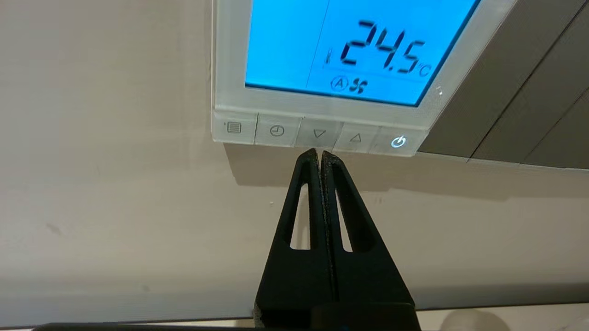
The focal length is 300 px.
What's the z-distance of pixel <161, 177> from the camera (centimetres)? 15.2
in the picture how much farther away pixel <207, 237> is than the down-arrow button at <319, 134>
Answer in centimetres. 7.5
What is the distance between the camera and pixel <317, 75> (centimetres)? 10.2
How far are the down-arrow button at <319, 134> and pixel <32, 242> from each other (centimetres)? 19.1
